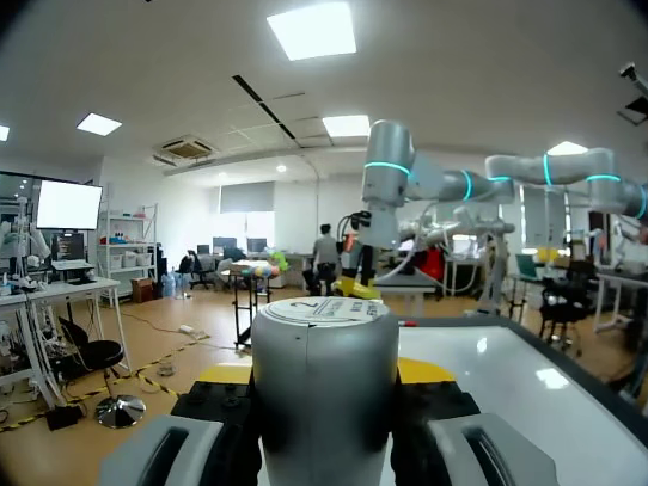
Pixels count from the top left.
Prompt: Is the point at x=453, y=277 farther from the camera than the point at x=307, y=91? Answer yes or no.
Response: yes

Prompt: Say whether the point at x=271, y=104 sits closer to the lens than the point at x=416, y=80 does. Answer yes or no.
Response: no

Prompt: Depth estimate for the point at x=390, y=349, please. Answer in a sentence.
Response: The depth of the point at x=390, y=349 is 0.08m.

